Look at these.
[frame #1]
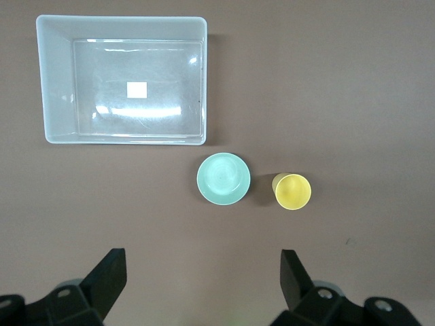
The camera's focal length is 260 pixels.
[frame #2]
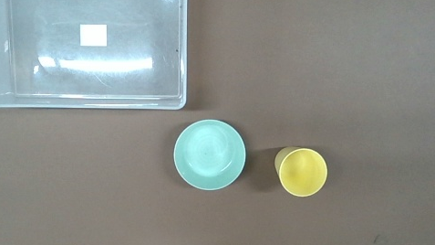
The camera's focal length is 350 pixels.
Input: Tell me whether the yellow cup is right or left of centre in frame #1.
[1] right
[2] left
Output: [1]
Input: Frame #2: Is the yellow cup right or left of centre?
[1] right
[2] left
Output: [1]
